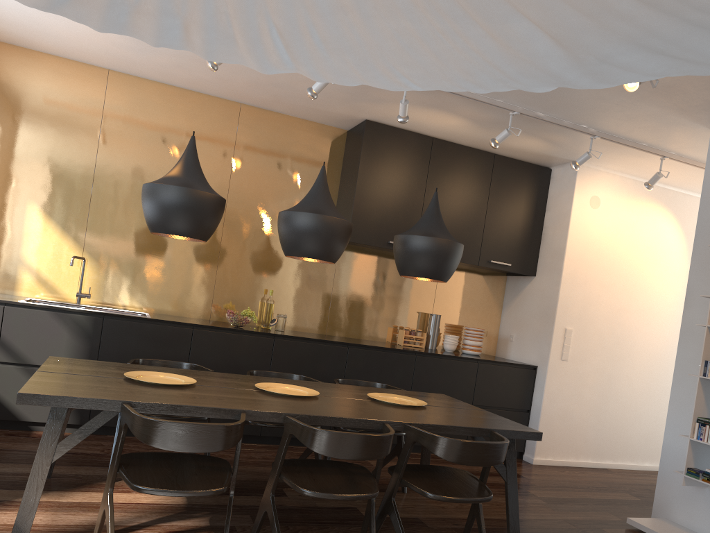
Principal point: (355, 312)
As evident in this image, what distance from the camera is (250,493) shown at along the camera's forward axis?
12.0ft

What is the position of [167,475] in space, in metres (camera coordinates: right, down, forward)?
(-0.78, 0.67, 2.53)

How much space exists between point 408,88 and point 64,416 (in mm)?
2259

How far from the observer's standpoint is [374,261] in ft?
19.2

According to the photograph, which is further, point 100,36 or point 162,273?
point 162,273

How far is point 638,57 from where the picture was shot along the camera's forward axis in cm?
56

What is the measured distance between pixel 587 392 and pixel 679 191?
2.19 meters

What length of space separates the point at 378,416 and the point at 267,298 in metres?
2.71

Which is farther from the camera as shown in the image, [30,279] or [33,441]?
[30,279]

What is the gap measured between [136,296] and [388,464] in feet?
8.16

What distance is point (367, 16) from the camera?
51 centimetres

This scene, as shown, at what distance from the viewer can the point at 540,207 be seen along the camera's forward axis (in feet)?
19.4

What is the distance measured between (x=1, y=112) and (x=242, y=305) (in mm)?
2367

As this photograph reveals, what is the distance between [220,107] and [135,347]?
7.23 ft

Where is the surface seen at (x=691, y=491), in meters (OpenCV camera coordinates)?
(2.24, 1.19, 4.09)

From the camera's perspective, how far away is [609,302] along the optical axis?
580cm

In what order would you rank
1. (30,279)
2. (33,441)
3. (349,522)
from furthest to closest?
1. (30,279)
2. (33,441)
3. (349,522)

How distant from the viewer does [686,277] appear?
6.12 m

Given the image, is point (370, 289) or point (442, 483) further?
point (370, 289)

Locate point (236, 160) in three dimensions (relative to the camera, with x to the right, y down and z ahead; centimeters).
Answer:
(-103, -132, 533)

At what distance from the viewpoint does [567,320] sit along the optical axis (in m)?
5.64

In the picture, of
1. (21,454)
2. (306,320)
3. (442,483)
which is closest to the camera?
(442,483)

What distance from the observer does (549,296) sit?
18.7 ft
